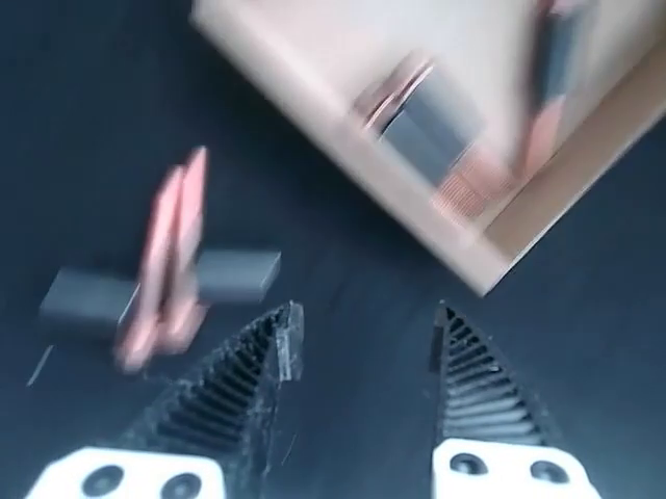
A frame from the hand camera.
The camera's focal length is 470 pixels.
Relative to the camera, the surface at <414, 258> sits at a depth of 23.0 cm.
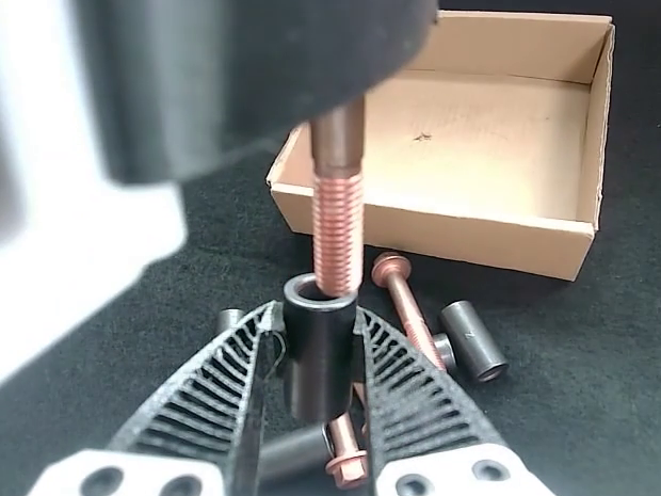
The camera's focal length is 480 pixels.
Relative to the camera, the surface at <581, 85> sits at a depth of 27.9 cm.
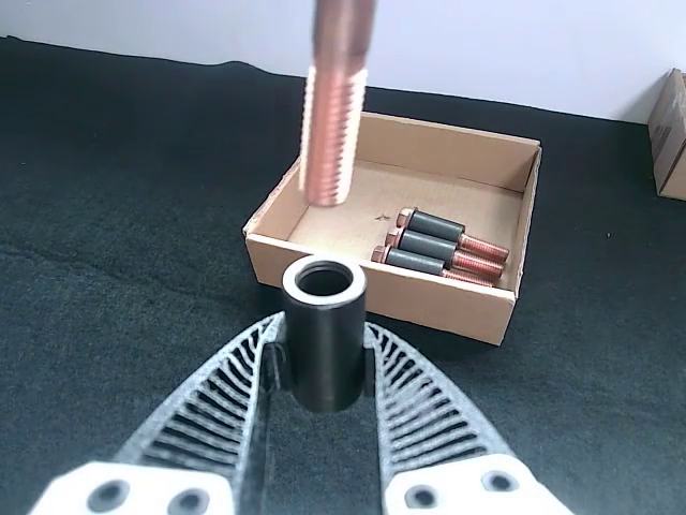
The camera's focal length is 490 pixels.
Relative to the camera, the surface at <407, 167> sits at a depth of 36.4 cm.
